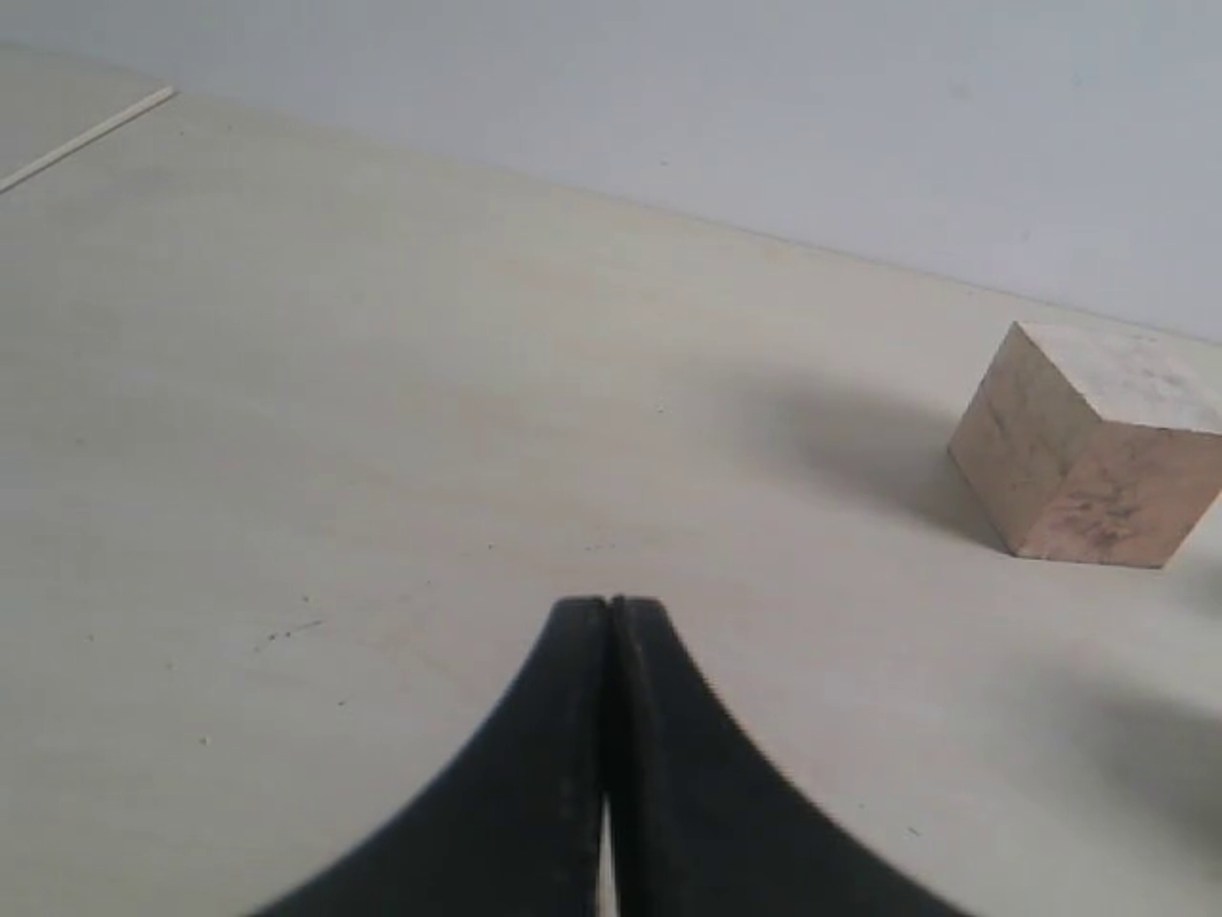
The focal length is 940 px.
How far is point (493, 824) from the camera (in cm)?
6.9
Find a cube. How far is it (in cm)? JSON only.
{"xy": [1089, 449], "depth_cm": 38.1}
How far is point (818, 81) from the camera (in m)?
0.613
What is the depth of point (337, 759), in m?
0.286
